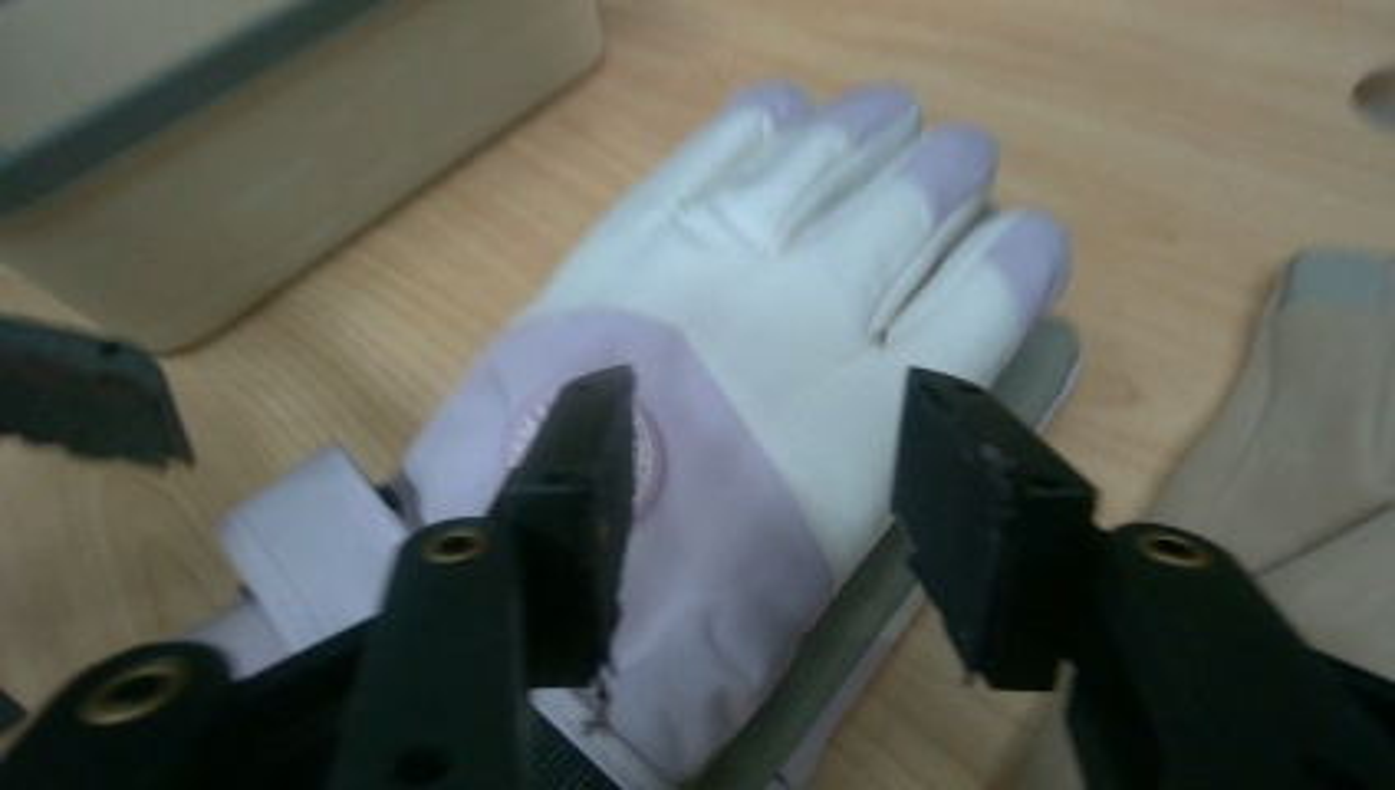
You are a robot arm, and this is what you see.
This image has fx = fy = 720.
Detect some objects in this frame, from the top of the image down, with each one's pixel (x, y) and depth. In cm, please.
beige plastic container: [166, 166]; 23.1 cm
white and lavender glove: [771, 291]; 14.7 cm
beige fabric glove: [1294, 475]; 17.5 cm

